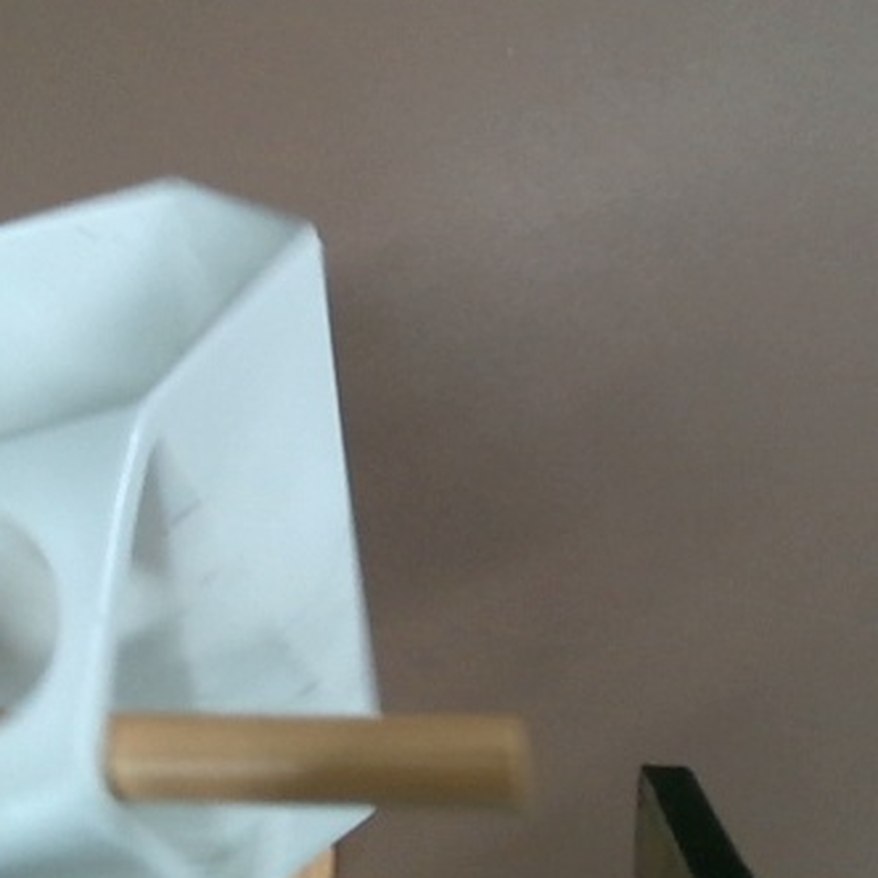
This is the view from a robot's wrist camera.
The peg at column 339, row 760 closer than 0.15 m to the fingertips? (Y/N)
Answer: Y
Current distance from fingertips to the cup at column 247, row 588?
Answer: about 5.4 cm
